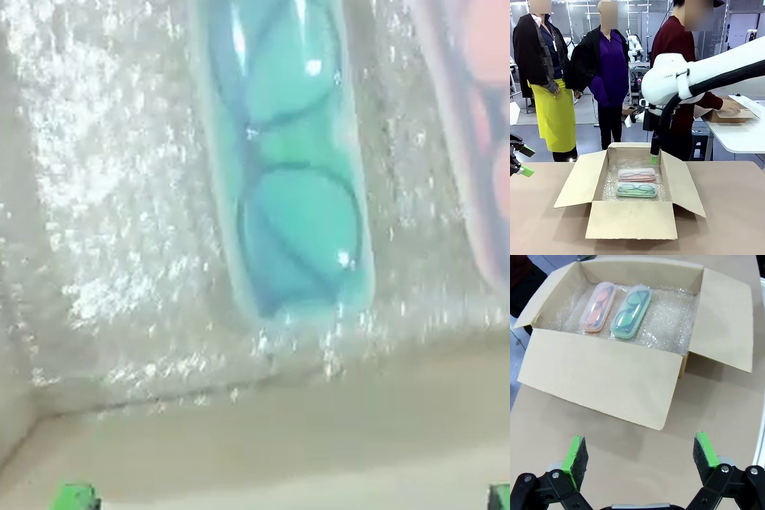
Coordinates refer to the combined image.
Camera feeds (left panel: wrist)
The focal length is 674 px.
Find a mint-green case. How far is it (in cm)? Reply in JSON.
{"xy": [283, 133], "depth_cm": 25.6}
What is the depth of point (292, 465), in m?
0.24
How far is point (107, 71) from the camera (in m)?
0.27
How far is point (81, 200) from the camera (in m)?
0.29
